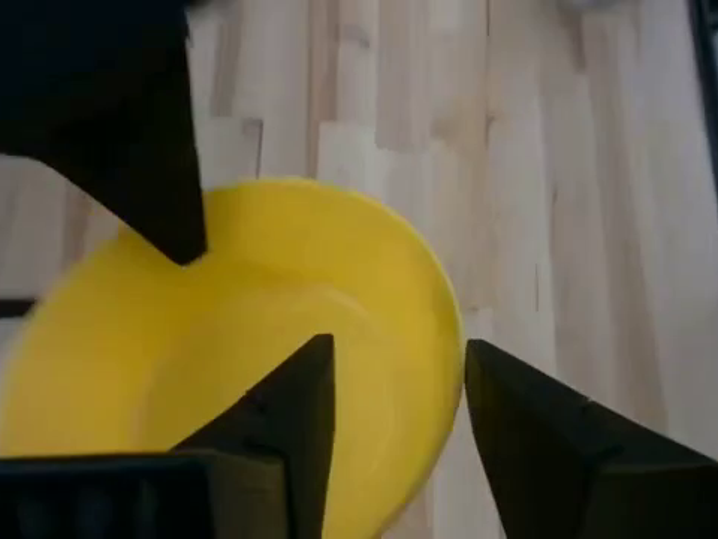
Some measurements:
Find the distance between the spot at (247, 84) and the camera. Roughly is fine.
39 centimeters

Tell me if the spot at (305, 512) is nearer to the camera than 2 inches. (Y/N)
N

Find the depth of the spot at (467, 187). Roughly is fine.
38 centimeters

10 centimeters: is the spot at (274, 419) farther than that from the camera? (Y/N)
N

